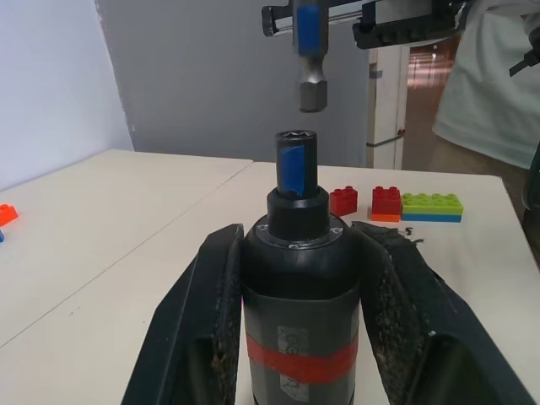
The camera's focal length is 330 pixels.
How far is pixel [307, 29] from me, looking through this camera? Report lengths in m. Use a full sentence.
Measured from the camera, pixel [307, 29] is 0.079 meters away.
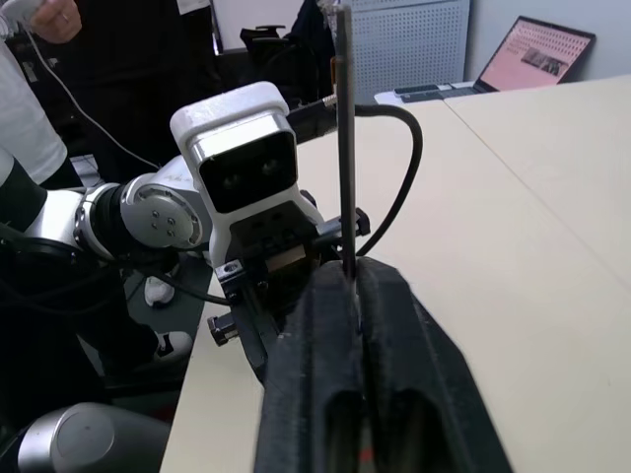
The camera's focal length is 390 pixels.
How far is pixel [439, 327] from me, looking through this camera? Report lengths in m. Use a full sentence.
Measured from the camera, pixel [439, 327] is 0.069 meters away.
